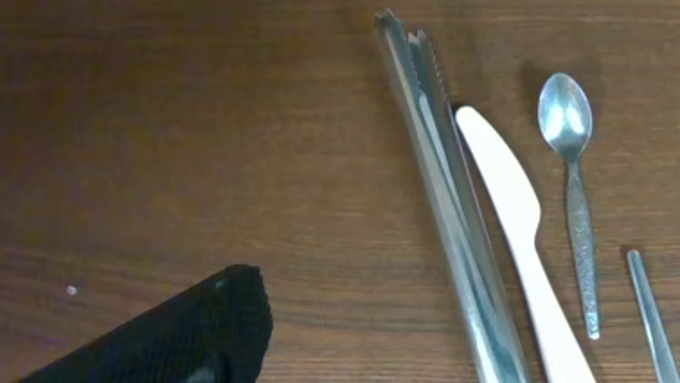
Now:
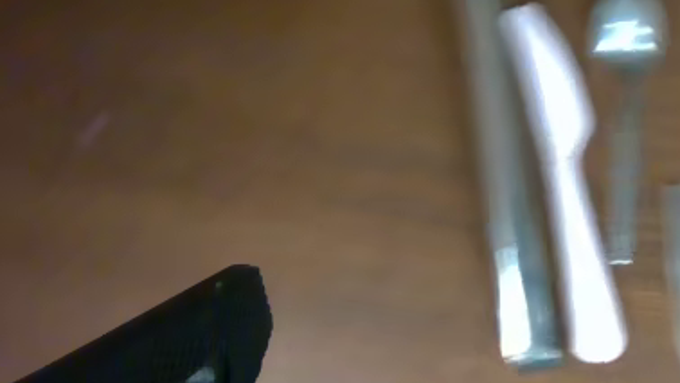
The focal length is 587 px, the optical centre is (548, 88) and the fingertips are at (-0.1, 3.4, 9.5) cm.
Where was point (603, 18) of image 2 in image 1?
[536, 108]
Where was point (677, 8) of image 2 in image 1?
[602, 85]
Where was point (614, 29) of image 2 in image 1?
[547, 116]
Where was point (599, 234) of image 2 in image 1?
[569, 312]
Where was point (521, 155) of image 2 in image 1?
[486, 245]
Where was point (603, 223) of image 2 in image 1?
[569, 302]
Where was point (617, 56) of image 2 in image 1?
[556, 141]
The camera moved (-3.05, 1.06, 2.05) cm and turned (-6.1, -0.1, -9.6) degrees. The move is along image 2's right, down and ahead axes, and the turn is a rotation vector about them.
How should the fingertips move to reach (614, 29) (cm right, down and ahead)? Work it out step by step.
Same point in image 1: (547, 116)
Lens distortion: small
With the camera's turn undone = (547, 116) rotated by (6.1, 0.1, 9.6) degrees = (549, 53)
Parallax in x = 549 - 614 = -65 px
Pixels from centre = 549 - 548 = 1 px
Depth = (focal length * move right - pixels from centre * move ahead) / parallax = (587 * (-3.05) - 1 * 2.05) / (-65) = (-1790.35 - 2.05) / (-65) = -1792.4 / (-65) = 27.6 cm
Right of the camera = (x - centre x) * depth / focal length = (614 - 548) * 27.6 / 587 = 3.1 cm
Down from the camera = (y - centre y) * depth / focal length = (29 - 88) * 27.6 / 587 = -2.8 cm
From the fingertips = (right, down, depth) - fingertips = (3.1, -2.8, 27.6) - (-0.1, 3.4, 9.5) = (3.2, -6.2, 18.1) cm
Would the fingertips close on that exact spot? no
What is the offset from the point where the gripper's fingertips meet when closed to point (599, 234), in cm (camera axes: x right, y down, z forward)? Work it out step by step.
Same point in image 1: (569, 312)
Lens distortion: small
With the camera's turn undone = (569, 312) rotated by (6.1, 0.1, 9.6) degrees = (538, 244)
Parallax in x = 538 - 599 = -61 px
Pixels from centre = 538 - 548 = -10 px
Depth = (focal length * move right - pixels from centre * move ahead) / parallax = (587 * (-3.05) - (-10) * 2.05) / (-61) = (-1790.35 - (-20.5)) / (-61) = -1769.85 / (-61) = 29.0 cm
Right of the camera = (x - centre x) * depth / focal length = (599 - 548) * 29.0 / 587 = 2.5 cm
Down from the camera = (y - centre y) * depth / focal length = (234 - 88) * 29.0 / 587 = 7.2 cm
From the fingertips = (right, down, depth) - fingertips = (2.5, 7.2, 29.0) - (-0.1, 3.4, 9.5) = (2.6, 3.8, 19.5) cm
Would the fingertips close on that exact spot? no
